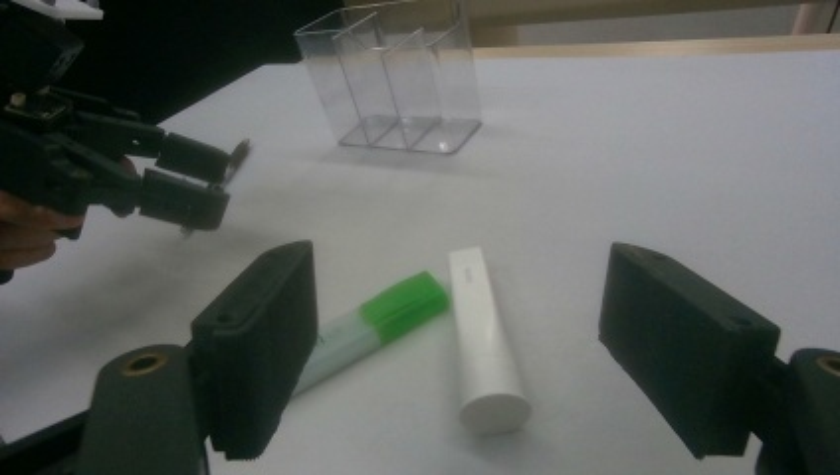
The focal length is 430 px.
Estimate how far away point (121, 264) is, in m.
0.33
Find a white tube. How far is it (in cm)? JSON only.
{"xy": [494, 402], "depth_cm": 15.4}
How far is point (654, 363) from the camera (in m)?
0.08
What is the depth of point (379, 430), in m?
0.18
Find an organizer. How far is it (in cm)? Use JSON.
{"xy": [387, 52], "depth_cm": 30.5}
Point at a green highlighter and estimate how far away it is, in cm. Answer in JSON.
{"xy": [413, 301], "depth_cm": 21.2}
